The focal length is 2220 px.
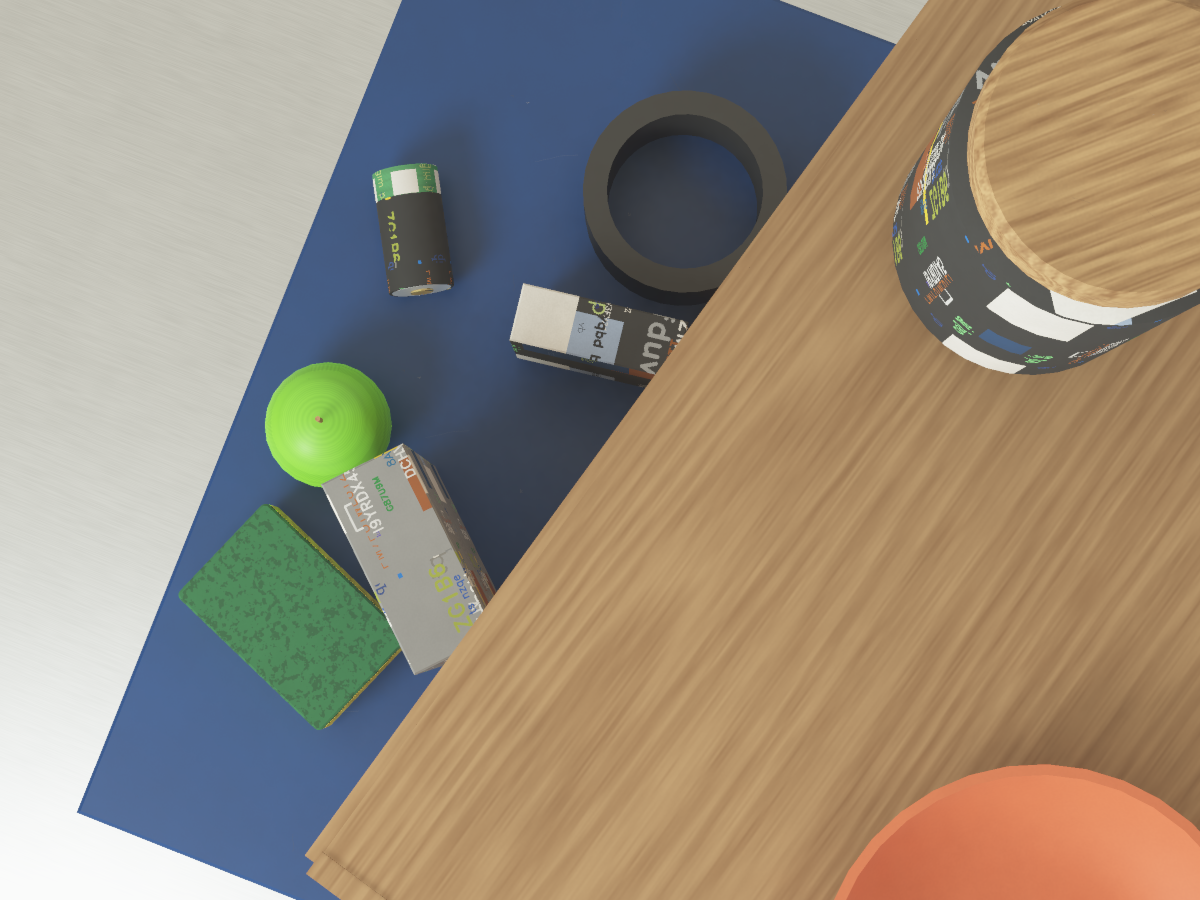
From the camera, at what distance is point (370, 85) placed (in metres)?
1.133

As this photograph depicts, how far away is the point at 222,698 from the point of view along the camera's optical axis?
1112 mm

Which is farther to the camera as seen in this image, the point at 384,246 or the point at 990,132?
the point at 384,246

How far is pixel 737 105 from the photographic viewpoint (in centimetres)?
108.1

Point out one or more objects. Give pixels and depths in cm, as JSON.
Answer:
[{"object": "sponge", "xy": [293, 616], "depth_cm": 108.3}, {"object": "battery", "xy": [413, 230], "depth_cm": 109.4}]

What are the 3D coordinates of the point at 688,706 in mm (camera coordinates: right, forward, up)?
(26, 654, -76)

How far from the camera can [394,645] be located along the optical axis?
3.547 feet

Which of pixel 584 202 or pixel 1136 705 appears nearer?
pixel 1136 705

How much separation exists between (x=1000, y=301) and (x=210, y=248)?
1344 mm

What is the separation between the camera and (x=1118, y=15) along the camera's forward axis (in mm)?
522

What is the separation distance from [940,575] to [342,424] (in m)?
0.469

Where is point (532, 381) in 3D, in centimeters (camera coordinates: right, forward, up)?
(-3.4, 112.1, 3.5)

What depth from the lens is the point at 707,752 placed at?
2.142 ft

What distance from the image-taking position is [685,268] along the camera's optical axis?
1.076m

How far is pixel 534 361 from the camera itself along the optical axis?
111.9cm

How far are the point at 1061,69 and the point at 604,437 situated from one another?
0.612 m

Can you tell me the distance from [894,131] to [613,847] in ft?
0.751

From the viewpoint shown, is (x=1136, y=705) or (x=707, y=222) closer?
(x=1136, y=705)
